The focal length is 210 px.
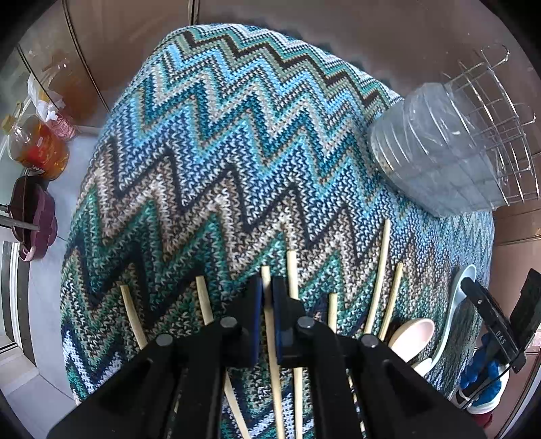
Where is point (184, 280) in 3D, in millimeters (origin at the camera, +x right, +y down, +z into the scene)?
(-47, 30, 109)

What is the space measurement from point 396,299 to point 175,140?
208 millimetres

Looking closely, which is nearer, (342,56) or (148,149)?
(148,149)

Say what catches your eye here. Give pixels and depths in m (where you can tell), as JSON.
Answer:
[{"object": "container", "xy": [436, 151], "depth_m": 0.098}, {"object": "white ceramic spoon", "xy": [454, 304]}, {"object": "zigzag knit cloth", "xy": [236, 151], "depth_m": 0.126}, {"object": "pale pink spoon", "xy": [411, 338], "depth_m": 0.135}]

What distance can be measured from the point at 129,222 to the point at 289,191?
101 millimetres

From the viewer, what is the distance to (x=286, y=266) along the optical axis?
12.6cm

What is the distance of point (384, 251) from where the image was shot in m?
0.145

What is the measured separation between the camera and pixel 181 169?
11.5 cm

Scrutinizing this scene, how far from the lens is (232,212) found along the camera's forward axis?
0.121 meters

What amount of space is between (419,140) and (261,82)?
12.9 centimetres

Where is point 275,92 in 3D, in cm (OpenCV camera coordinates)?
(0.6, -10.8, 14.1)

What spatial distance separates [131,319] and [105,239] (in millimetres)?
50

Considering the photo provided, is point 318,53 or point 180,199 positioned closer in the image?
point 180,199

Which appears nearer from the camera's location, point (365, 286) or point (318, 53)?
point (365, 286)

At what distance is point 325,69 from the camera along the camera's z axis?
0.538 feet

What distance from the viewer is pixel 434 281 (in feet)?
0.535

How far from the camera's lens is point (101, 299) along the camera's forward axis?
0.091m

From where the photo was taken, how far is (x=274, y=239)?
0.126 m
